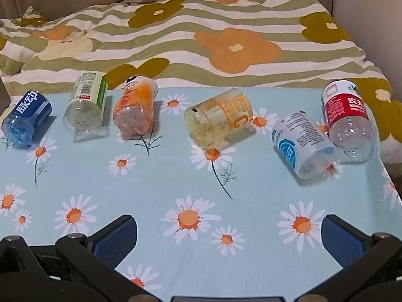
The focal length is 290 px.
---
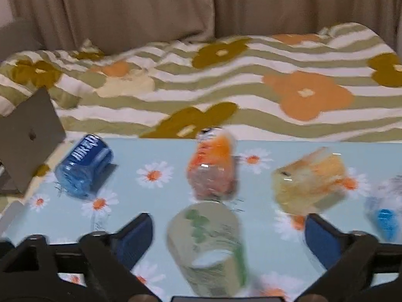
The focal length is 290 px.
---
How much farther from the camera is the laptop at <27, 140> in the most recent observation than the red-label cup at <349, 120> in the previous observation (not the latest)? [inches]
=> 13.7 inches
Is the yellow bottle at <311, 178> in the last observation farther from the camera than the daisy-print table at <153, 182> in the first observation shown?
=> no
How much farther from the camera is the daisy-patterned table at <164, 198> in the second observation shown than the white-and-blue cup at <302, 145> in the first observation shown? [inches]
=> 2.3 inches
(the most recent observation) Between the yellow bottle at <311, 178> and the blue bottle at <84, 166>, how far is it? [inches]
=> 12.4 inches
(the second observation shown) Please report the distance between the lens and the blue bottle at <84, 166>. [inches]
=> 15.5 inches
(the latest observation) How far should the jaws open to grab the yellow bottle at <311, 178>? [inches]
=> 2.2 inches
